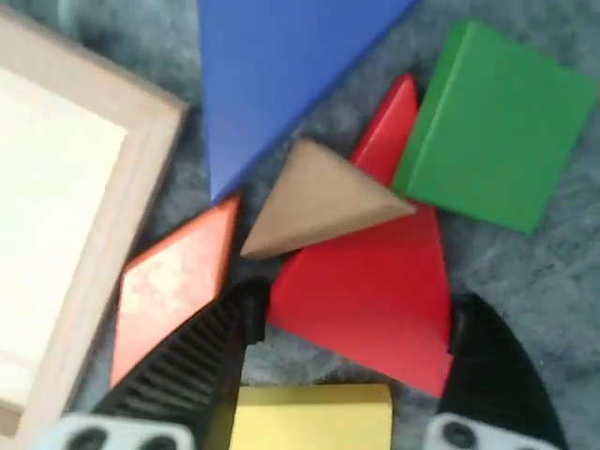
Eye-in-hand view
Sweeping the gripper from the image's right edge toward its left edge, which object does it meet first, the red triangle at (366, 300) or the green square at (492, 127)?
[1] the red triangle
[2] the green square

2

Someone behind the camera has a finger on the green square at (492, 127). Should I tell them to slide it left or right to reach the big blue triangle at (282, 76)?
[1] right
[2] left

2

